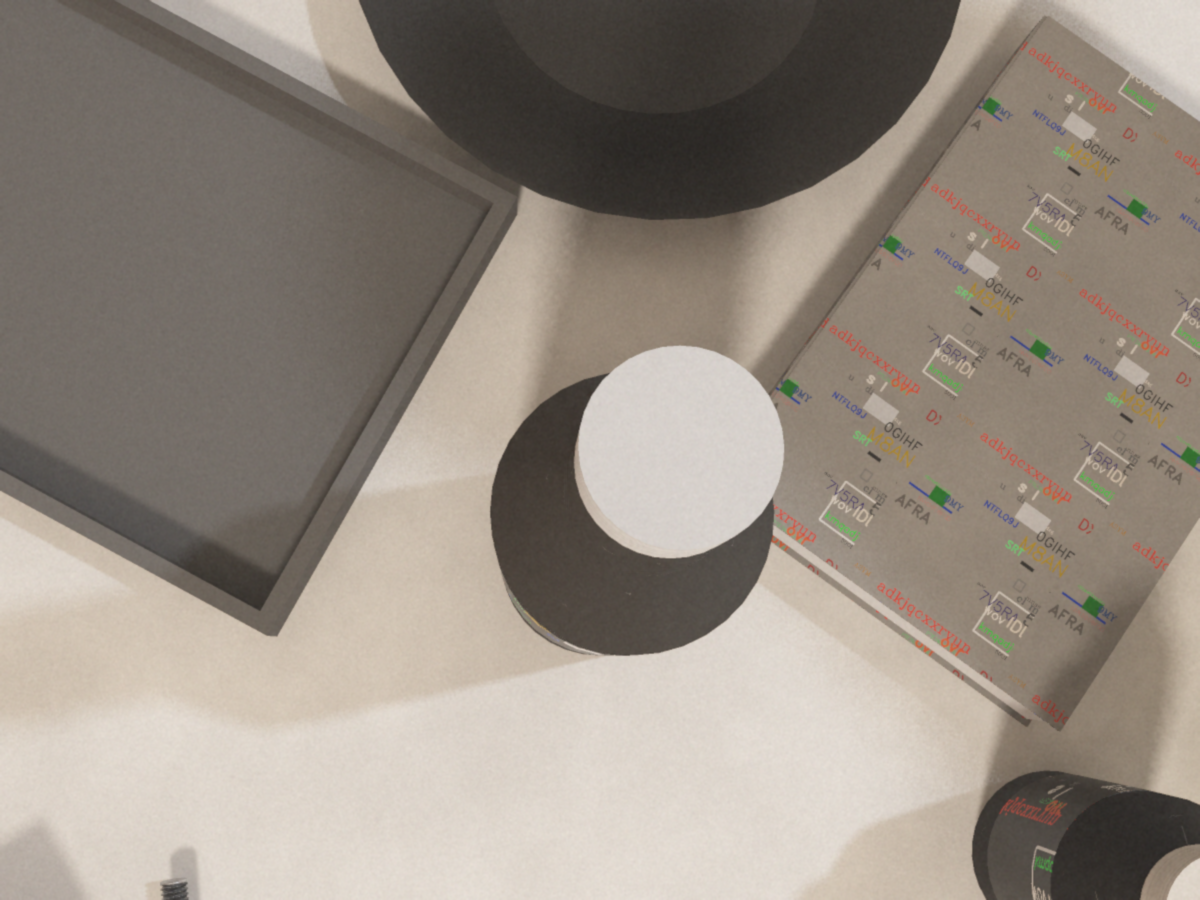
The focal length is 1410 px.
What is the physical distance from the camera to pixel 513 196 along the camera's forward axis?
43.1 centimetres

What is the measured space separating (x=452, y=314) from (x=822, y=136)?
0.127m

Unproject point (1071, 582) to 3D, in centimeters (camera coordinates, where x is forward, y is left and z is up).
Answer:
(41.2, -13.7, -3.9)

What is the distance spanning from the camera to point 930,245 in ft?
1.392

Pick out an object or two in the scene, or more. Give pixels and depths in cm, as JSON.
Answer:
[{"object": "book", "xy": [1013, 386], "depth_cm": 41.9}]

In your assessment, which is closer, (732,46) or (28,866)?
(28,866)

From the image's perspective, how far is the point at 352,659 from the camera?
1.395 feet

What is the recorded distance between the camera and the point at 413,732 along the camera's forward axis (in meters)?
0.423

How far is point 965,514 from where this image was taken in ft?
1.355

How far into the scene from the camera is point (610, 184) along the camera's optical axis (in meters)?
0.430

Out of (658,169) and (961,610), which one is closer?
(961,610)

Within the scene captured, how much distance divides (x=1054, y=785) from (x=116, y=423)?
29.5 centimetres

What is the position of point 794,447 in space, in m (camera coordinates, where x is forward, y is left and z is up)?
(0.413, -0.057, 0.001)

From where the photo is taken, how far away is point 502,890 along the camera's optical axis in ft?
1.371

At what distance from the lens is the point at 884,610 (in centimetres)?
42.7

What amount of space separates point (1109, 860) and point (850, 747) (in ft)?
0.321

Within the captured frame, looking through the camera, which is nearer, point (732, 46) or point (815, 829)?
point (815, 829)

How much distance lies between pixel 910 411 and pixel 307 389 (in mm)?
182
